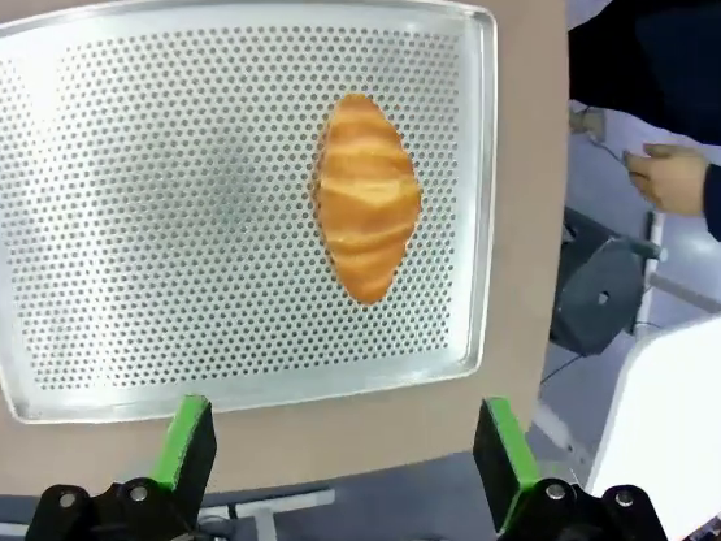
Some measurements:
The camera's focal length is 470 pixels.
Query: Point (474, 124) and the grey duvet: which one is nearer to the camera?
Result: I can't tell, because I don't see any grey duvet.
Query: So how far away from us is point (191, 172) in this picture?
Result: 31 centimetres.
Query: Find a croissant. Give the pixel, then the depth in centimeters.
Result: (369, 197), 29 centimetres
